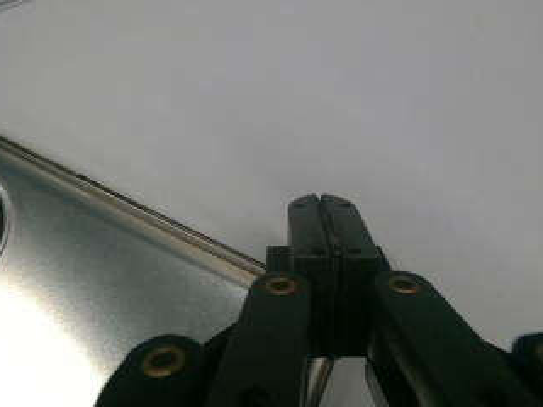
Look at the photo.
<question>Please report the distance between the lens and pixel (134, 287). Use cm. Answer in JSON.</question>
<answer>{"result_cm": 11.4}</answer>
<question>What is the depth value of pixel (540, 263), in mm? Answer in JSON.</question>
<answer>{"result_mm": 122}</answer>
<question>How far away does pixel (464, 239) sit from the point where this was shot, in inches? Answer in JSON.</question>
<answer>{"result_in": 4.9}</answer>
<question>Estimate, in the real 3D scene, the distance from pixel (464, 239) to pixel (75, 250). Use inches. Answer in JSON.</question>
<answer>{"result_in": 5.1}</answer>
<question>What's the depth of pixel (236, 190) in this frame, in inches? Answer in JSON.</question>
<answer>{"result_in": 5.2}</answer>
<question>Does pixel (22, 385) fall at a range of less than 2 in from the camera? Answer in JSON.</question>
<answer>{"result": false}</answer>
